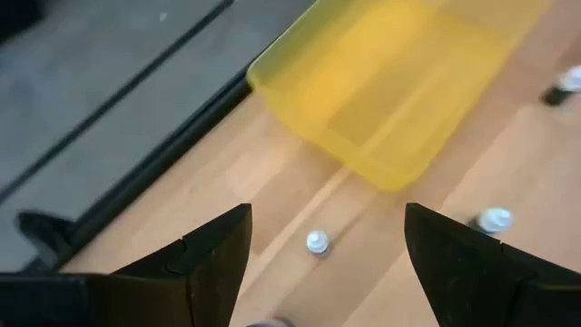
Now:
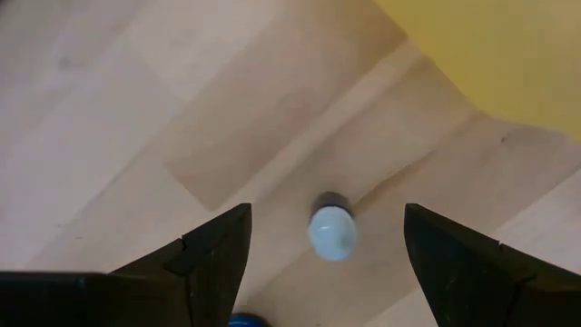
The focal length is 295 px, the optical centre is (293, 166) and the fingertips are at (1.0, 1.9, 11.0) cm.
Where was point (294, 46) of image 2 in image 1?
[295, 173]
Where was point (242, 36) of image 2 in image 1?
[273, 171]
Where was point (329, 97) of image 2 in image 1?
[313, 192]
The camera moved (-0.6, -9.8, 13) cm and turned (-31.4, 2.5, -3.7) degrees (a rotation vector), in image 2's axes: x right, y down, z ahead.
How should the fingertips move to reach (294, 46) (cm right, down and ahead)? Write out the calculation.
Same point in image 1: (295, 173)
Lens distortion: small
Corrected for the turn = (295, 173) rotated by (31.4, -2.5, 3.7) degrees = (286, -5)
Shift in y = -5 - 46 = -51 px
Pixels from centre = -5 - 166 = -171 px
Depth = (focal length · move down - pixels from centre · move ahead) / shift = (295 · (-9.8) - (-171) · 13) / (-51) = (-2891 - (-2223)) / (-51) = -668 / (-51) = 13.1 cm
Right of the camera = (x - centre x) · depth / focal length = (294 - 293) · 13.1 / 295 = 0.0 cm
Down from the camera = (y - centre y) · depth / focal length = (46 - 166) · 13.1 / 295 = -5.3 cm
Offset = (right, down, depth) - fingertips = (0.0, -5.3, 13.1) - (1.0, 1.9, 11.0) = (-1.0, -7.2, 2.1) cm
Is that point where the fingertips would close? no
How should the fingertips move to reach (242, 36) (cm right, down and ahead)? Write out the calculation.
Same point in image 1: (273, 171)
Lens distortion: small
Corrected for the turn = (273, 171) rotated by (31.4, -2.5, 3.7) degrees = (261, -10)
Shift in y = -10 - 36 = -46 px
Pixels from centre = -10 - 166 = -176 px
Depth = (focal length · move down - pixels from centre · move ahead) / shift = (295 · (-9.8) - (-176) · 13) / (-46) = (-2891 - (-2288)) / (-46) = -603 / (-46) = 13.1 cm
Right of the camera = (x - centre x) · depth / focal length = (242 - 293) · 13.1 / 295 = -2.3 cm
Down from the camera = (y - centre y) · depth / focal length = (36 - 166) · 13.1 / 295 = -5.8 cm
Offset = (right, down, depth) - fingertips = (-2.3, -5.8, 13.1) - (1.0, 1.9, 11.0) = (-3.3, -7.7, 2.1) cm
Is that point where the fingertips would close? no
